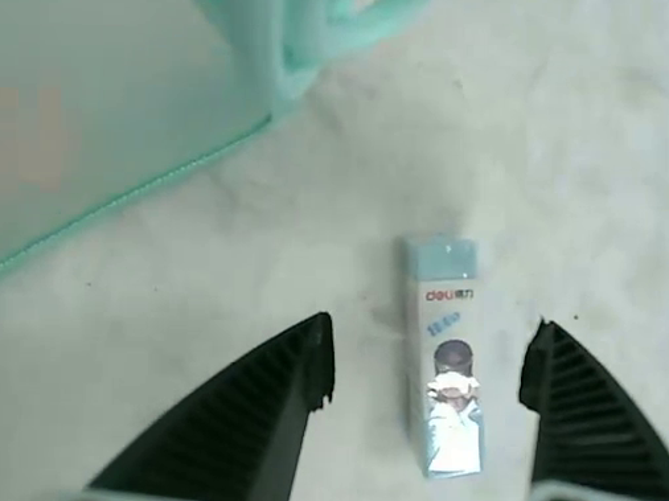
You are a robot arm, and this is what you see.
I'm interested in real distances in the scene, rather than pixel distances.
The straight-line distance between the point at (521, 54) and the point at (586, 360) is 8.1 cm.
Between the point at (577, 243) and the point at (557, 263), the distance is 0.8 cm.
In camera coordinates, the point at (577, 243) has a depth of 15.8 cm.
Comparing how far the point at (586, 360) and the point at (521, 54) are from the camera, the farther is the point at (521, 54).
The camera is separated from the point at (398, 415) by 16.5 cm.
